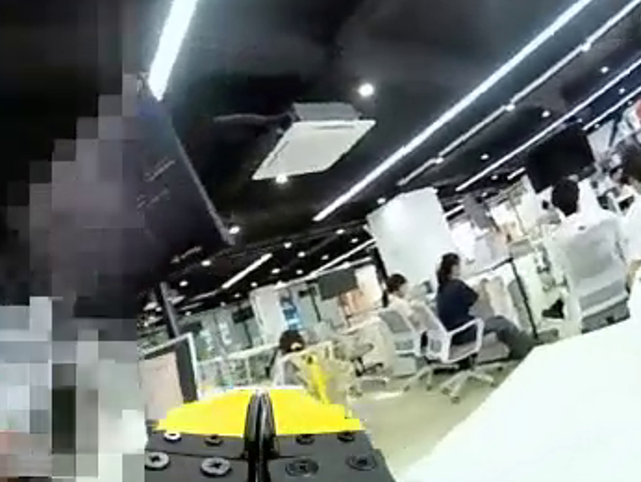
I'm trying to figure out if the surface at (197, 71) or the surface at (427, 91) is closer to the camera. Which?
surface at (197, 71)
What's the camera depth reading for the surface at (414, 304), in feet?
11.4
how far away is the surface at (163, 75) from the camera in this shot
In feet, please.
6.3
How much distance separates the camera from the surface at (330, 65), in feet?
9.9
